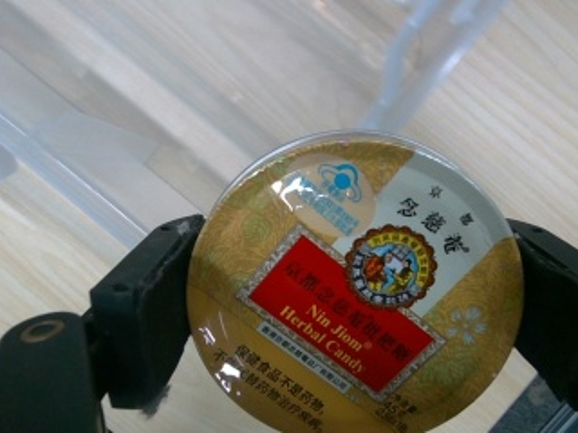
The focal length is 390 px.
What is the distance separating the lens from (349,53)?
0.237m

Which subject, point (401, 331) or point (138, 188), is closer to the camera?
point (401, 331)

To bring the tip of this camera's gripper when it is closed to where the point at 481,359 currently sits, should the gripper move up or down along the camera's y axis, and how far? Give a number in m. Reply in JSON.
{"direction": "down", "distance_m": 0.020}

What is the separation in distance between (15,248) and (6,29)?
134mm

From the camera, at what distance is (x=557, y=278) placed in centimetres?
6.6

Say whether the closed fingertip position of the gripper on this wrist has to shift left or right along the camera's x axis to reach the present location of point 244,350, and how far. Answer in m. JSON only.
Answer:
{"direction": "left", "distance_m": 0.024}

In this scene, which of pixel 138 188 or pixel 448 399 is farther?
pixel 138 188

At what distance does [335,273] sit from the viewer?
0.227 feet

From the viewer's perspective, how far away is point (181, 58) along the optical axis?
0.795ft

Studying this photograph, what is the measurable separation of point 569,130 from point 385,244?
0.237 metres

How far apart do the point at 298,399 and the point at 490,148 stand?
0.713ft

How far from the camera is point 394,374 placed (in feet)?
0.239

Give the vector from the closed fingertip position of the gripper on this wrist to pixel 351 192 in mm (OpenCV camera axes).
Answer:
(-5, -11, -46)

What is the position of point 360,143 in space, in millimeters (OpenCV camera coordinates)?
(12, -12, 64)

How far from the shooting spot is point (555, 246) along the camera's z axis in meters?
0.074

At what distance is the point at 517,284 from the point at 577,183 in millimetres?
222

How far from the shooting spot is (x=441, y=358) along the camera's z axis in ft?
0.234

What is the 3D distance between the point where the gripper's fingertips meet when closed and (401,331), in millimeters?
44

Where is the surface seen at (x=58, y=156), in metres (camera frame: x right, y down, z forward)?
(-0.141, -0.037, 0.249)

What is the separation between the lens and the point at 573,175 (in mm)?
235

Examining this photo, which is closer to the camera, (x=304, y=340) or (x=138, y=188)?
(x=304, y=340)

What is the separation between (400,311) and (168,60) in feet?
0.742

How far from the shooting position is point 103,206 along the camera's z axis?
25.0 cm

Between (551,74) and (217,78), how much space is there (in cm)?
20.6

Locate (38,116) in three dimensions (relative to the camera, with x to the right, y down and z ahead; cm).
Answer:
(-15.3, -6.2, 24.9)
